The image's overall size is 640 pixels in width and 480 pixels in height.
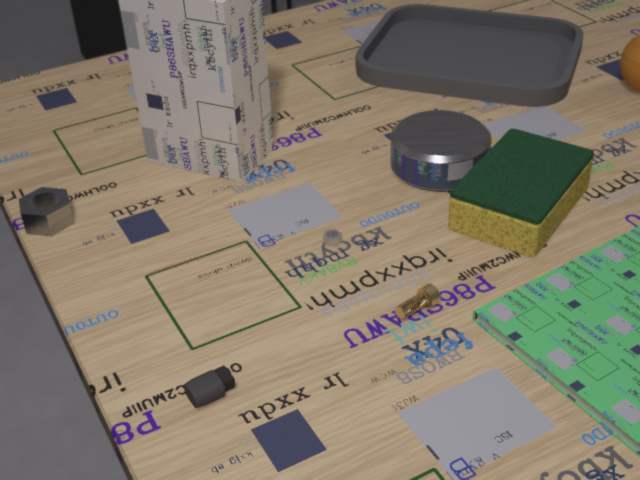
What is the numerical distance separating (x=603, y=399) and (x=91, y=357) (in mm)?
332

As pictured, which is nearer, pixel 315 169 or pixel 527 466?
pixel 527 466

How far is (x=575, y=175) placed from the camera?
27.11 inches

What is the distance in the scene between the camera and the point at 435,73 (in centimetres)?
91.0

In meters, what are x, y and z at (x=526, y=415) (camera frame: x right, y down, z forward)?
(0.127, 0.108, 0.544)

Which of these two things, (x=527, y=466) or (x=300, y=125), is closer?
(x=527, y=466)

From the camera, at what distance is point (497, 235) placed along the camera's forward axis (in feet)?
2.205

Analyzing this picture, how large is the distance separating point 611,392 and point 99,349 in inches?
13.19

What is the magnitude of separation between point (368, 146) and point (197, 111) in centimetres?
16.2

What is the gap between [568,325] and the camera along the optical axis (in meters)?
0.593

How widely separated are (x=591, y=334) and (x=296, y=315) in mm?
200

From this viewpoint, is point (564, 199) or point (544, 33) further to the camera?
point (544, 33)

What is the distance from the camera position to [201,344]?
1.986 feet

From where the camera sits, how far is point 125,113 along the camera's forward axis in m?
0.872

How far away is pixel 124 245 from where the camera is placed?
0.699 metres

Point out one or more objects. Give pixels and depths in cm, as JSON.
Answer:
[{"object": "bolt", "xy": [419, 301], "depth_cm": 61.6}, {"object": "nut", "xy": [46, 211], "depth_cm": 70.4}]

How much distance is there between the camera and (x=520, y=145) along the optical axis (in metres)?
0.726

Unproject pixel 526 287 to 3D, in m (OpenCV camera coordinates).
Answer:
(0.145, 0.033, 0.626)
